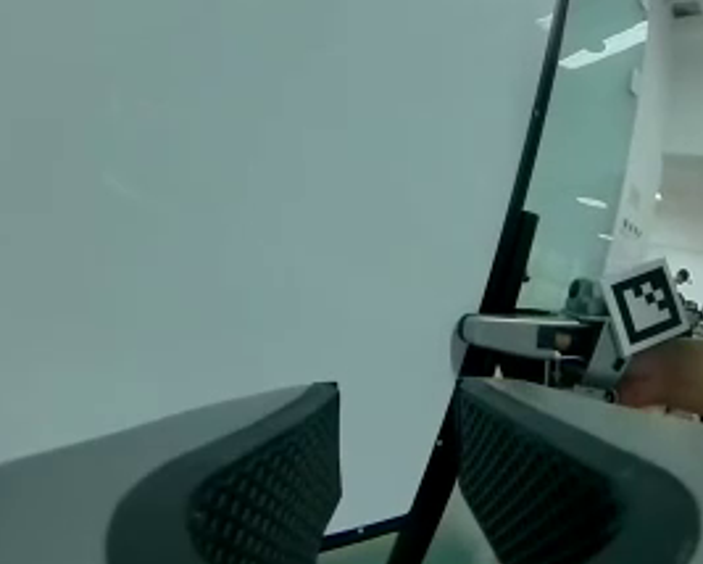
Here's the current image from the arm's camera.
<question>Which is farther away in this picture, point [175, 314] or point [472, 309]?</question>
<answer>point [472, 309]</answer>
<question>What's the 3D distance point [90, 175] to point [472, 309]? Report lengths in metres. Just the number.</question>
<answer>0.303</answer>
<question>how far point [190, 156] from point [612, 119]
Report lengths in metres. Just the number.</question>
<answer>1.200</answer>
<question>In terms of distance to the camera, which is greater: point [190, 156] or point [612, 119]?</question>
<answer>point [612, 119]</answer>
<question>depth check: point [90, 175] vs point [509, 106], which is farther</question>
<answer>point [509, 106]</answer>
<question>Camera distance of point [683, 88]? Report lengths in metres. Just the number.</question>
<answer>2.020</answer>
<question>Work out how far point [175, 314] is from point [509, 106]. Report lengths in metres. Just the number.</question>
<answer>0.301</answer>
